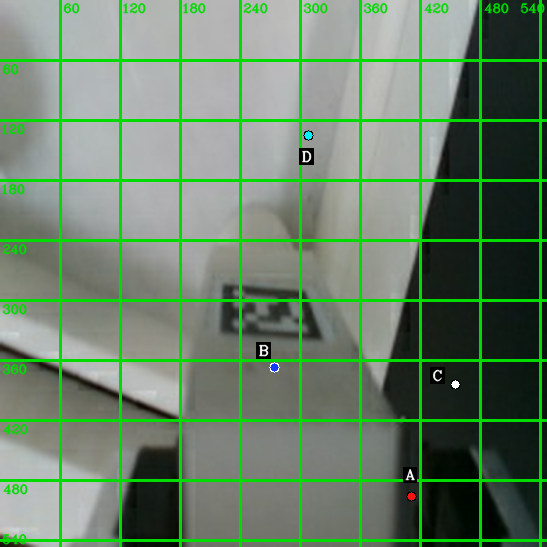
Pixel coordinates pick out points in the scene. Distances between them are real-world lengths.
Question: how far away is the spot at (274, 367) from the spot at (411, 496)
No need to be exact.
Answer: Around 5 inches.

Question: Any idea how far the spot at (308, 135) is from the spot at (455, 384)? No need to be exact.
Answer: Around 4 inches.

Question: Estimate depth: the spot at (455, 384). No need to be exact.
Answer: Around 7 inches.

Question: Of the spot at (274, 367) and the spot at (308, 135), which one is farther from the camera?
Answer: The spot at (308, 135).

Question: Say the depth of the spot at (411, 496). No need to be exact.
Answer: Around 7 inches.

